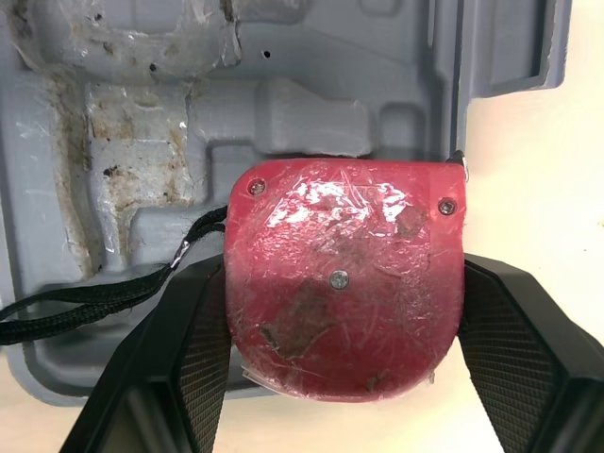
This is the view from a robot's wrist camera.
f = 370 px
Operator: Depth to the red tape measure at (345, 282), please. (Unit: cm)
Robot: About 8.4 cm.
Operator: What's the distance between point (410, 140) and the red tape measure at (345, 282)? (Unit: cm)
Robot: About 5.4 cm.
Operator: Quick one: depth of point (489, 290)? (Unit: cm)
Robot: About 7.9 cm.
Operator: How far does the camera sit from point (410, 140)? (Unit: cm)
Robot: About 11.4 cm.
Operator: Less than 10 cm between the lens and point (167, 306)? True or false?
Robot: True.
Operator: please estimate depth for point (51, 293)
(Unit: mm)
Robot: About 91 mm.
